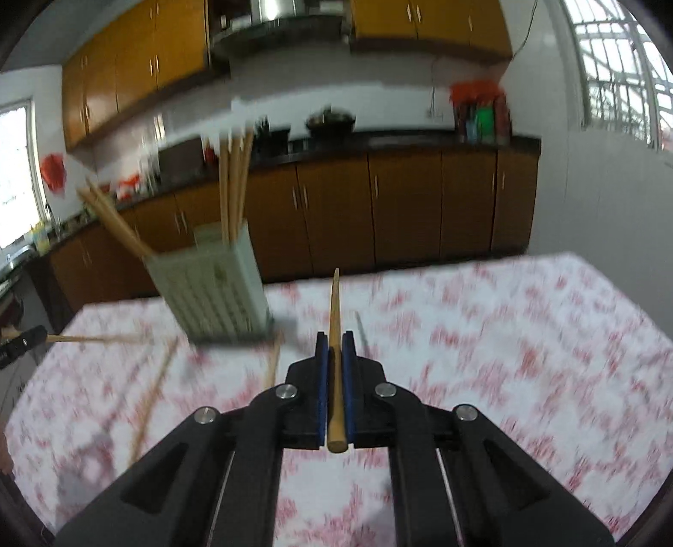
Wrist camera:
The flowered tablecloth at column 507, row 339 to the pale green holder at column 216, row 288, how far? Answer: 0.35 meters
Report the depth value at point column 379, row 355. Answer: 0.29 meters
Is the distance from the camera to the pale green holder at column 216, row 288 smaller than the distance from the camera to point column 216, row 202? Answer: yes
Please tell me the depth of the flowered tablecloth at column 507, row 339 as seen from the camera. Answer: 0.27 meters
